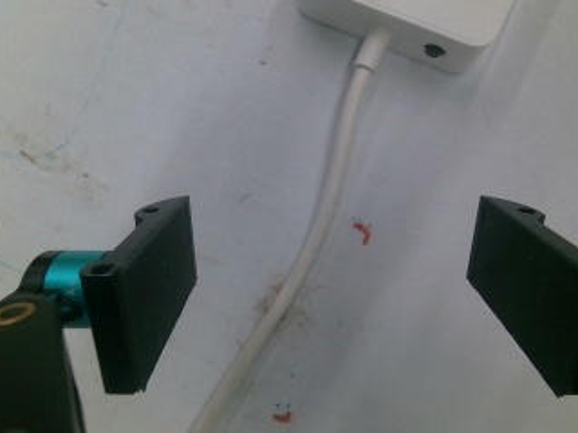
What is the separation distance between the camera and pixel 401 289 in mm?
182

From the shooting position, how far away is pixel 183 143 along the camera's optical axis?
0.636ft

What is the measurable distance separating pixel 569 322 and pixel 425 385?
12.5 cm

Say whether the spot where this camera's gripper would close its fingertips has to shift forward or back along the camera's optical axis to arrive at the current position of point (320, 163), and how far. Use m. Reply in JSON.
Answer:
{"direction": "forward", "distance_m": 0.072}

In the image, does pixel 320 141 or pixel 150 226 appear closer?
pixel 150 226

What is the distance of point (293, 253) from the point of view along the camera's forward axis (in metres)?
0.188

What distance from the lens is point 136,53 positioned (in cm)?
19.6

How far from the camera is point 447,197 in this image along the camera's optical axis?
17.9 centimetres

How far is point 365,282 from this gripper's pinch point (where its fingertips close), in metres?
0.078

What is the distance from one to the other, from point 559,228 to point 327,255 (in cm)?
10.5

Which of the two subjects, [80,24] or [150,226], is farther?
[80,24]

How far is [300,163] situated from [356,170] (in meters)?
0.027

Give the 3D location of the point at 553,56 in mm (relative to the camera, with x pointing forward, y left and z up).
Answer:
(172, -119, 72)

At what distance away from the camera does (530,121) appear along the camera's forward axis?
0.173 meters

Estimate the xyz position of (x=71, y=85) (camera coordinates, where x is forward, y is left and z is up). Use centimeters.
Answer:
(20.1, 11.1, 6.7)

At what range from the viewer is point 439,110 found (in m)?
0.178

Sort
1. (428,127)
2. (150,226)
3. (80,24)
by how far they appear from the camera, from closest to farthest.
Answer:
(150,226), (428,127), (80,24)

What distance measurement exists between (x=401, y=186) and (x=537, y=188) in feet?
0.198

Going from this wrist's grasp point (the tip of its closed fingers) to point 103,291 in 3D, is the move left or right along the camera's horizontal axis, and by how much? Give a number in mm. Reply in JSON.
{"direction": "left", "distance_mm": 45}

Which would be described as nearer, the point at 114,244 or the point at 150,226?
the point at 150,226

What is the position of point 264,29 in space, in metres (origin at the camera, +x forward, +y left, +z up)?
(0.188, 0.012, 0.090)

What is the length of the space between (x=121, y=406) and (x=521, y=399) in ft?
0.635

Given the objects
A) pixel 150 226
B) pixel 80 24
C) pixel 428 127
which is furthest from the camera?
pixel 80 24

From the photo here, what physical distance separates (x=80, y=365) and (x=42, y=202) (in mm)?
86

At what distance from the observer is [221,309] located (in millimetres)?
193

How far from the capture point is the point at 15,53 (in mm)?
204

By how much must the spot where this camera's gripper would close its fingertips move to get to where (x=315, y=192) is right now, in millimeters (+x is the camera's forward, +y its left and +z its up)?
(73, 0, 19)
